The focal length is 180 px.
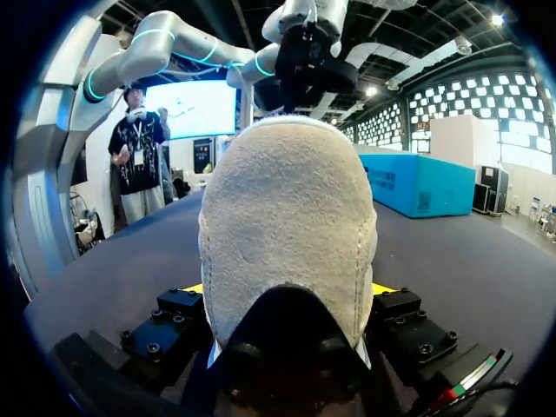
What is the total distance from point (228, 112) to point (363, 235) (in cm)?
201.3

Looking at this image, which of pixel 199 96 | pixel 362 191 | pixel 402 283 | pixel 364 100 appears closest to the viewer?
pixel 362 191

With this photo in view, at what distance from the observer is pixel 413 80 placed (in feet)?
11.710

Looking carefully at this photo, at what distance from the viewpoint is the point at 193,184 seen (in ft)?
12.984

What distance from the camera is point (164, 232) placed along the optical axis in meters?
0.275

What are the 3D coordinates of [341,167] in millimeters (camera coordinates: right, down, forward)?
(18, -16, 61)

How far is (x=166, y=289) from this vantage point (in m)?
0.138

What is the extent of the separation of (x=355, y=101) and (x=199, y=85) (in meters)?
6.203

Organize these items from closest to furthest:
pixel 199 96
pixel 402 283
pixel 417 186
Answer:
pixel 402 283, pixel 417 186, pixel 199 96

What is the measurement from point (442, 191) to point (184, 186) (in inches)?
164.55

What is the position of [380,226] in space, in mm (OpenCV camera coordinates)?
(166, 23, 307)

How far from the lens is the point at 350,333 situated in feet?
0.191

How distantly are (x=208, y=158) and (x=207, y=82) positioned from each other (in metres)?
3.438

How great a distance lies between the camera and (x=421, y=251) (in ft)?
0.670

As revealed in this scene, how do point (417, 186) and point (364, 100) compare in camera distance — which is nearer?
point (417, 186)

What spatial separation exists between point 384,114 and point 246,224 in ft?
24.321

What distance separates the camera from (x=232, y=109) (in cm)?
163.4

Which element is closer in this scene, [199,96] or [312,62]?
[312,62]

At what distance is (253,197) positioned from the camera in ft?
0.199

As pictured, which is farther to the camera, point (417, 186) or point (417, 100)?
point (417, 100)

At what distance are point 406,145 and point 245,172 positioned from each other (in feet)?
21.879

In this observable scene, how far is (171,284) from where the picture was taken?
0.148m

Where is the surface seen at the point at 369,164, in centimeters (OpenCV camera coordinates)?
(25.3, -15.6, 52.8)
